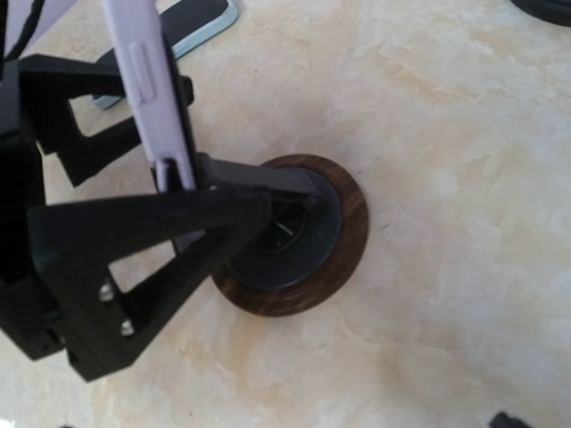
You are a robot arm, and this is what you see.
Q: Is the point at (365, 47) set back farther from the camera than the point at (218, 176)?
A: yes
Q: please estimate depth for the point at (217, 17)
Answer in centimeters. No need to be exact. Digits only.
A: 35
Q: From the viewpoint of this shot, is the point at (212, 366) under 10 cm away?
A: no
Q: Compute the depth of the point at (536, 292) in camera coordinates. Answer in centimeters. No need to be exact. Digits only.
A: 18
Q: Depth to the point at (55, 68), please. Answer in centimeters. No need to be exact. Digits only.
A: 18
